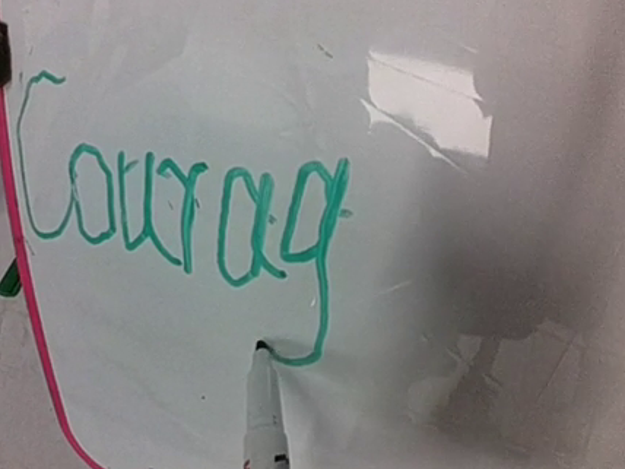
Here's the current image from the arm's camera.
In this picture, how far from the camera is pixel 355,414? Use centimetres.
13.3
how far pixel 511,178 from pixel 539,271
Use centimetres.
2.1
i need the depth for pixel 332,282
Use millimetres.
122
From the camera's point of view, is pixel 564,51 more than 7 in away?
no
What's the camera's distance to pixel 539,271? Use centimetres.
10.2
